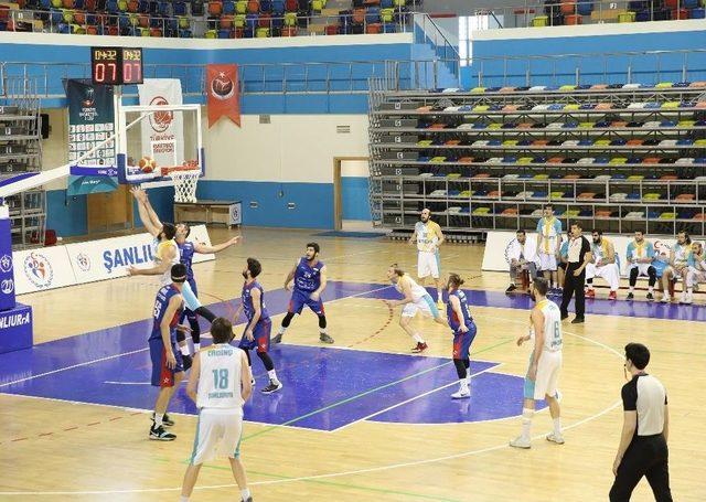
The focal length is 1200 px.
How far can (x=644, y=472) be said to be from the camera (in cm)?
931

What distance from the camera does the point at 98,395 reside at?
53.9ft

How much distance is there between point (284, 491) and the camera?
11.9 meters

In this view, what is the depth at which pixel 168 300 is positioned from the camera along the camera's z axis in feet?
45.2

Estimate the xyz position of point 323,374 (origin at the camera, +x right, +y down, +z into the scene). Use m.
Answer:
(-0.43, 1.80, 17.42)

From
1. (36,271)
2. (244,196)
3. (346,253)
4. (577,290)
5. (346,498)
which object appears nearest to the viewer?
(346,498)

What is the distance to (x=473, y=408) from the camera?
50.1ft

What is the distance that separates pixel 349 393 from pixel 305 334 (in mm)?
4363

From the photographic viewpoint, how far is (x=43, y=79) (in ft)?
109

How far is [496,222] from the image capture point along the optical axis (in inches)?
1345

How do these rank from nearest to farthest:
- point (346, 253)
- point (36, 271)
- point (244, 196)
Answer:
point (36, 271) < point (346, 253) < point (244, 196)

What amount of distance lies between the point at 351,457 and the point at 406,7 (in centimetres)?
2607

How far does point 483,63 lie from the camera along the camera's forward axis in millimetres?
35469

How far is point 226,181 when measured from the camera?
39.2 meters

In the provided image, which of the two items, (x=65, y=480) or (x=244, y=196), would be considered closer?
(x=65, y=480)

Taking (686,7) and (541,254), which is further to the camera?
(686,7)

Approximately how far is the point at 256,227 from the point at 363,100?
5.77 meters

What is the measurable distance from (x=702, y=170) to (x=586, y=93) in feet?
12.0

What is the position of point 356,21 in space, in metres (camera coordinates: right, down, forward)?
(0.12, -7.16, 37.34)

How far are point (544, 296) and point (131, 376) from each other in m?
7.12

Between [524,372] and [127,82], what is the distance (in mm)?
8103

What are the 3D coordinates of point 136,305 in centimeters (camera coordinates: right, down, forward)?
(-434, 108, 2397)

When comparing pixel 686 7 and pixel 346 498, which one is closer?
pixel 346 498
